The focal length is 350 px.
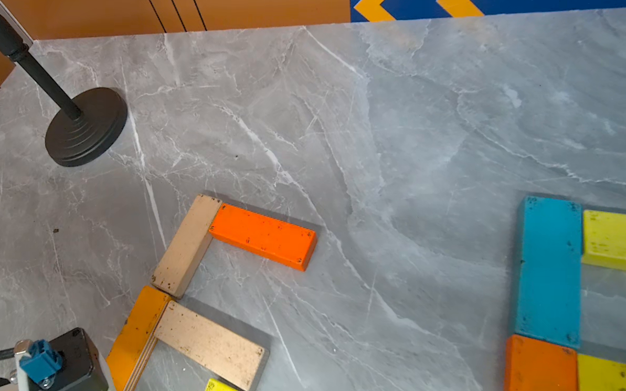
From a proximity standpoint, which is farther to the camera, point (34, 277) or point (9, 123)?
point (9, 123)

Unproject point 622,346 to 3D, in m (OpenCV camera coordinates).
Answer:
(0.169, 0.081, 0.237)

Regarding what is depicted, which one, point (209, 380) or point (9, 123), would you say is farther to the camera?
point (9, 123)

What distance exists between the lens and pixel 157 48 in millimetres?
476

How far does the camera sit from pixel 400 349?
0.246 metres

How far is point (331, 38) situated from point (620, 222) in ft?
0.957

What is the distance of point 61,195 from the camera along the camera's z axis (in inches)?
14.36

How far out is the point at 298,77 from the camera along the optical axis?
0.397 meters

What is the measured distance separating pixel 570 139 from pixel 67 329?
17.14 inches

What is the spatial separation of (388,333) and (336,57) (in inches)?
10.70

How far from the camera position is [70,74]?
0.488 m

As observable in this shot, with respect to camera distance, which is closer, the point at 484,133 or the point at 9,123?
the point at 484,133

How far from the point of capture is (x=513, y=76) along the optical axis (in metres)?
0.350

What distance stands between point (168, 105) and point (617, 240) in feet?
1.335

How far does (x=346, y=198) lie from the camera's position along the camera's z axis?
311 millimetres

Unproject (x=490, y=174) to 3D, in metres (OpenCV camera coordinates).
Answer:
(0.129, -0.013, 0.305)

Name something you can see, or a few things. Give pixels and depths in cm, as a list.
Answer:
- amber block (134, 341): 25.1 cm
- red-orange block (262, 237): 28.6 cm
- pale wood block (186, 245): 29.1 cm

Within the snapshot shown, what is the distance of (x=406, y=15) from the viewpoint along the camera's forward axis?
0.433 meters
